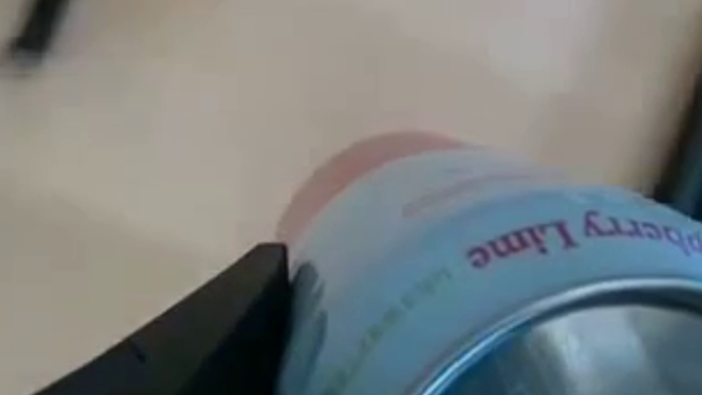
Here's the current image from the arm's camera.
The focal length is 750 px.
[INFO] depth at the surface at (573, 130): 24.2 cm
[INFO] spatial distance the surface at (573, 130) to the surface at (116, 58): 14.7 cm
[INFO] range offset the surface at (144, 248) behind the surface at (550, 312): 17.8 cm
